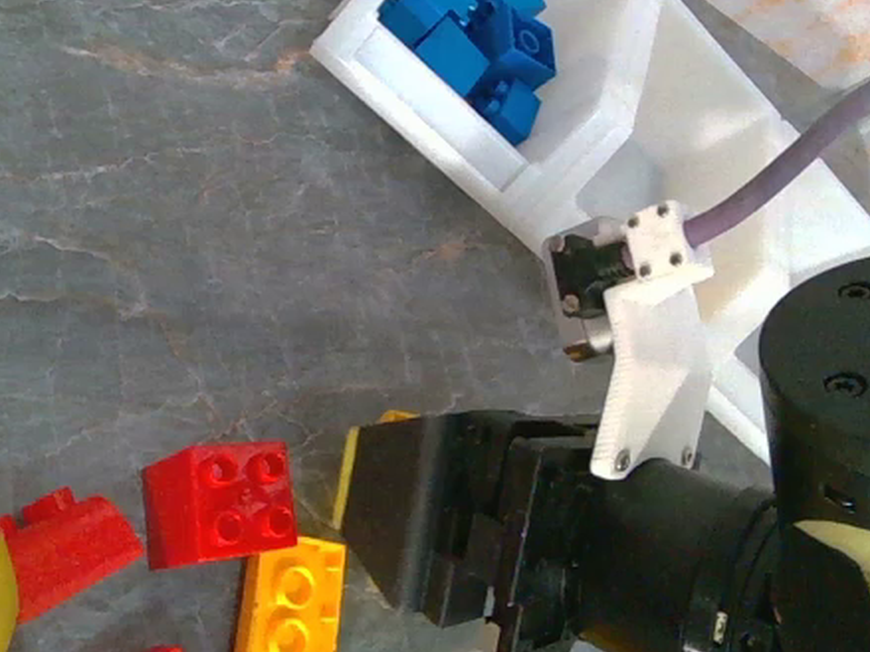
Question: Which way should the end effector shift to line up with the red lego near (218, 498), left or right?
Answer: Left.

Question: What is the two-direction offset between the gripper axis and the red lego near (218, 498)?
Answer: It's 1.9 in to the left and 3.2 in down in the gripper's frame.

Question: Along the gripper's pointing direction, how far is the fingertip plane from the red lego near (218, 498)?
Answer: Still 4.0 in.

